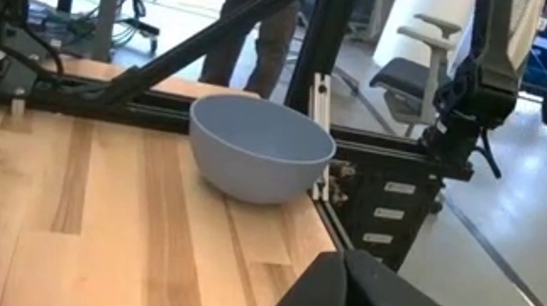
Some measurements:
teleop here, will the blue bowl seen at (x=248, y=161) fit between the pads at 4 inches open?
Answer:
no
